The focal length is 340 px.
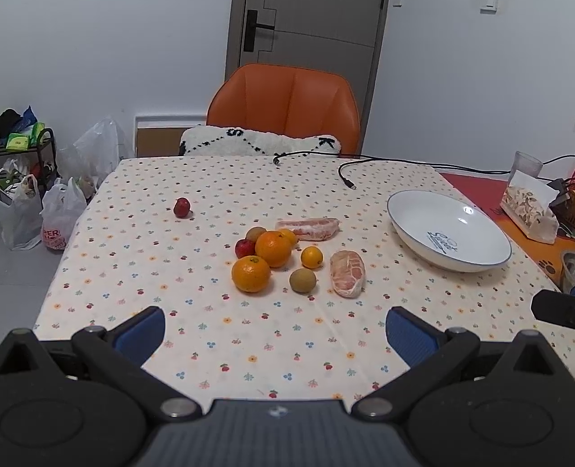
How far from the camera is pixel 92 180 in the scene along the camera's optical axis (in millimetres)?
1447

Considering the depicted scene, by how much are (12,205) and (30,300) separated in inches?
18.88

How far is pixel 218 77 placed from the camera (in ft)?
5.357

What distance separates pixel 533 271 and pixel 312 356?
405 millimetres

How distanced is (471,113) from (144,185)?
123.4cm

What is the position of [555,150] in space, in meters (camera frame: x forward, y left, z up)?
(0.785, -0.855, 0.260)

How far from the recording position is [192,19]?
141.6cm

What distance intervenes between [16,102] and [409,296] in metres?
2.091

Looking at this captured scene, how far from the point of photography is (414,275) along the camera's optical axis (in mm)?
401

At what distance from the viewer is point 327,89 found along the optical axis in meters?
0.982

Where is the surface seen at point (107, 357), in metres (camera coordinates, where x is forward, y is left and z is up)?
(0.074, 0.046, -0.032)

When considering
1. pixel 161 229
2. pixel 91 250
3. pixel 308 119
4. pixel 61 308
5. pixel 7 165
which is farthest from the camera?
pixel 7 165

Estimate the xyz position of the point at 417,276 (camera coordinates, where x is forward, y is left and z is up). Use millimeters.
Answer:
(397, -164, -54)

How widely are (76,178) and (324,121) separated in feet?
4.106

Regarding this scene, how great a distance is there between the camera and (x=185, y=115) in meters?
1.694

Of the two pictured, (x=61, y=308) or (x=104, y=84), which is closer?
(x=61, y=308)

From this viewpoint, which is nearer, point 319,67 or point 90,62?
point 90,62

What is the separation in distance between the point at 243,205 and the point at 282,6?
4.979ft

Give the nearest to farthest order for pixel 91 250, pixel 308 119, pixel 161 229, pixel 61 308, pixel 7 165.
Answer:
pixel 61 308
pixel 91 250
pixel 161 229
pixel 308 119
pixel 7 165

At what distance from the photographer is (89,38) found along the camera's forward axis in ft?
4.267

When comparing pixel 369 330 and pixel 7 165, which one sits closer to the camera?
pixel 369 330

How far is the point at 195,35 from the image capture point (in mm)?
1470

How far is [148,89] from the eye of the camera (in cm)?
156.0
